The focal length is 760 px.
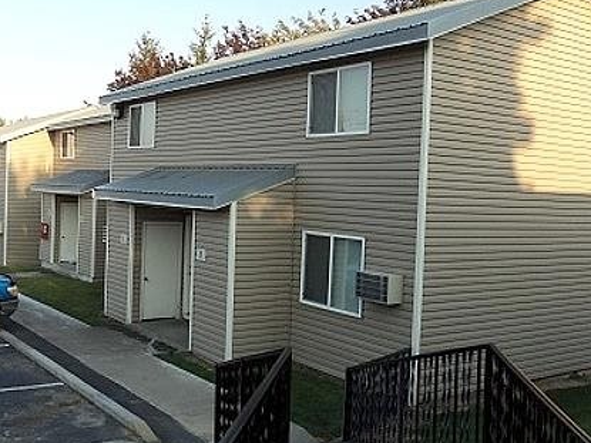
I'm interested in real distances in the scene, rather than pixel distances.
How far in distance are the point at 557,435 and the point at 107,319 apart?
14078 millimetres

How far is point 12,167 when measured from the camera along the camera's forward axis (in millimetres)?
27984

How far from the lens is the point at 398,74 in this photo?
1158 centimetres

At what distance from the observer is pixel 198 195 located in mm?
13562

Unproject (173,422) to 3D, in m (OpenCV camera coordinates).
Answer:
(-1.62, 2.65, 10.03)

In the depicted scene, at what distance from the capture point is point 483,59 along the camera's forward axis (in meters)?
11.8

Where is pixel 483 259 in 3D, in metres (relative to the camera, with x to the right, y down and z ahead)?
(2.95, 0.60, 12.05)

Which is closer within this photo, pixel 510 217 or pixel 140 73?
pixel 510 217

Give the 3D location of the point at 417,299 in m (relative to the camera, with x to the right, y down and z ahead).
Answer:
(1.78, 1.14, 11.19)

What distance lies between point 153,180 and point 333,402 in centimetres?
770

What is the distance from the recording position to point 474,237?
39.1ft

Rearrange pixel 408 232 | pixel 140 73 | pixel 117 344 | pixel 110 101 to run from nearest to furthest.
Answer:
pixel 408 232, pixel 117 344, pixel 110 101, pixel 140 73

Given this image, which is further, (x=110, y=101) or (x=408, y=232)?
(x=110, y=101)

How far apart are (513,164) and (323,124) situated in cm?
319

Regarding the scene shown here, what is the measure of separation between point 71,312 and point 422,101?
10982mm

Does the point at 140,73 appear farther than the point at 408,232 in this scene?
Yes

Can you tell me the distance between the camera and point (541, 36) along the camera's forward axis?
497 inches

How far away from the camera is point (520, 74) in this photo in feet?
40.6

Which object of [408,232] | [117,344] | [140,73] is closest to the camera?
[408,232]

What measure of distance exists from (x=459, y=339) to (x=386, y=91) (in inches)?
156

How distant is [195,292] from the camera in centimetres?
1420

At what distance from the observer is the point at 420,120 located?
36.6ft

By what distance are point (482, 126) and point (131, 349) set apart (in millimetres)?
7687
